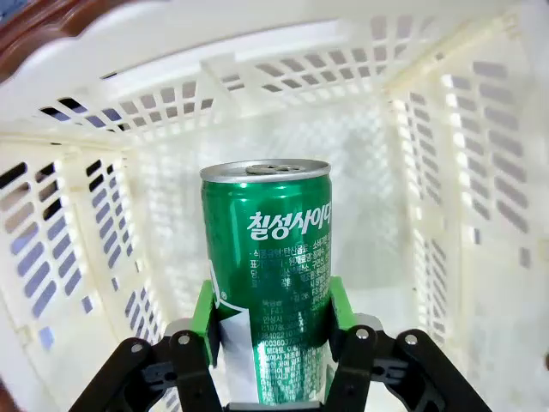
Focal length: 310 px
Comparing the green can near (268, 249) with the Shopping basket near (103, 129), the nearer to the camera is the green can.
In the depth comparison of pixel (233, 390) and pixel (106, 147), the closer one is pixel (233, 390).
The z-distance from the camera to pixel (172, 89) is 13.9 centimetres.
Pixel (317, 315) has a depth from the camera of 11.8 centimetres.
